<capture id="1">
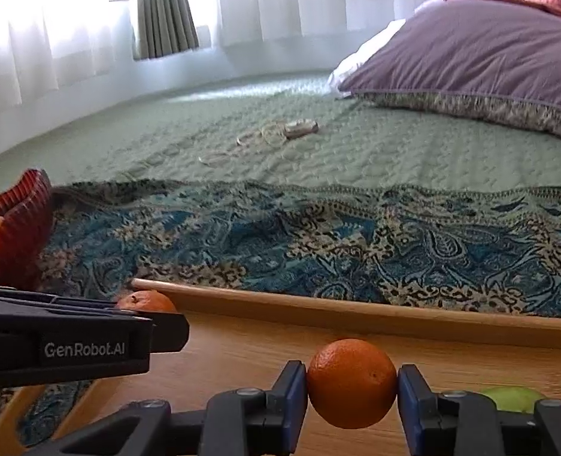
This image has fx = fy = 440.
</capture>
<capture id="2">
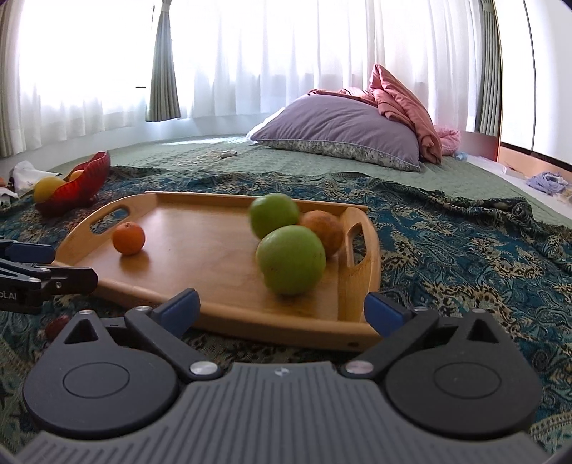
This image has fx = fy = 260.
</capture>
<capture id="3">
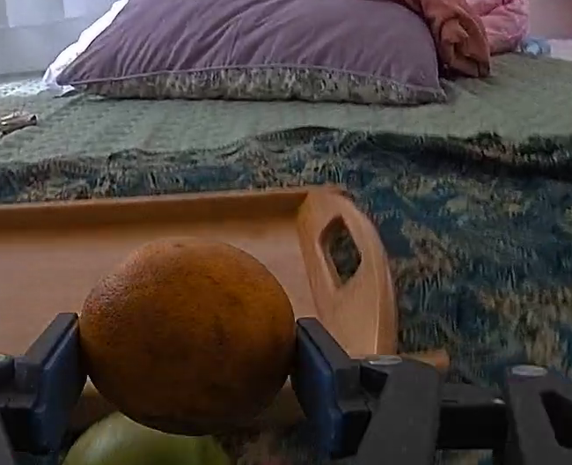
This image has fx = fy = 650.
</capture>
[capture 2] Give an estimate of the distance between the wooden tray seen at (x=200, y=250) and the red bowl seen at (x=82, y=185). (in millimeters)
about 331 mm
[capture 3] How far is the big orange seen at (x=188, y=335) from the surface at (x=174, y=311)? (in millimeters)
about 5 mm
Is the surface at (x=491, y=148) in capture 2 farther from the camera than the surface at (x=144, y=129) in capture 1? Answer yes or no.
yes
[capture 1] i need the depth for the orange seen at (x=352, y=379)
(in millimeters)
about 127 mm
